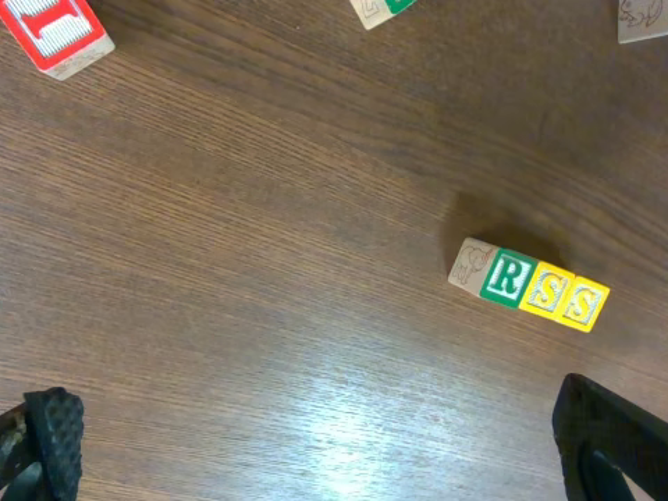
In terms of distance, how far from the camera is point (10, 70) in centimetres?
18.7

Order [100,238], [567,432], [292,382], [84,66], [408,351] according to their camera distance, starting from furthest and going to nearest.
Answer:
1. [408,351]
2. [292,382]
3. [100,238]
4. [84,66]
5. [567,432]

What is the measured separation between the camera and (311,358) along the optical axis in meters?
0.267

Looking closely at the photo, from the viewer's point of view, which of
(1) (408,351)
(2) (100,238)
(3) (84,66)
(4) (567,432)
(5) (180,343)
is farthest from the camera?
(1) (408,351)

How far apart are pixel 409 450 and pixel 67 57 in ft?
0.971

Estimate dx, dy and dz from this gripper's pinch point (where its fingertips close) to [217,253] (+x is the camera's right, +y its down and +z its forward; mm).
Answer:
(-54, -32, 140)

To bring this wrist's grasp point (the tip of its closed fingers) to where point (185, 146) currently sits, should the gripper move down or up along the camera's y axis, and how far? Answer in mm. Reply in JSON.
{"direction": "up", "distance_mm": 85}

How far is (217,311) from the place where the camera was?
0.242 m

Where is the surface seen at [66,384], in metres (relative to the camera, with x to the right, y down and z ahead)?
(-0.140, 0.070, 0.225)

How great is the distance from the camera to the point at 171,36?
20.4 cm

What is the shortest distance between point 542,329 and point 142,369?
260 millimetres

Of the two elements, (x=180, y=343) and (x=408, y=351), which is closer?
(x=180, y=343)

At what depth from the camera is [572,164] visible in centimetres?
29.5

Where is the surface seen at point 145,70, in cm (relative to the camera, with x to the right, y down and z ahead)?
(-8.8, -8.4, 20.4)

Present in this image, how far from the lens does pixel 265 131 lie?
22.8 centimetres

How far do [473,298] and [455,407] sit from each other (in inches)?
3.06

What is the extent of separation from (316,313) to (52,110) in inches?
6.60

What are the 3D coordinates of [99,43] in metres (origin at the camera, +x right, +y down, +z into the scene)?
(-0.095, -0.084, 0.176)

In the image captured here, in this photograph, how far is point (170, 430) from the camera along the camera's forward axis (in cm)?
25.0

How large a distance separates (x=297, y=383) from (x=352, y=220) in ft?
0.335

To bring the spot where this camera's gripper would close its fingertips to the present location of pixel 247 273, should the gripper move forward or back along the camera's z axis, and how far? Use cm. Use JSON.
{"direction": "forward", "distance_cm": 14.8}

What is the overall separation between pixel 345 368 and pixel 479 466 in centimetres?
14.2

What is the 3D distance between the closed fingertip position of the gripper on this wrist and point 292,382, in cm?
17.9

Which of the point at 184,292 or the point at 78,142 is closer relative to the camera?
the point at 78,142

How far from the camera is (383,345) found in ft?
0.924

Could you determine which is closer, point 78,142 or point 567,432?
point 567,432

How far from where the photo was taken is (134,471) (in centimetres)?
24.9
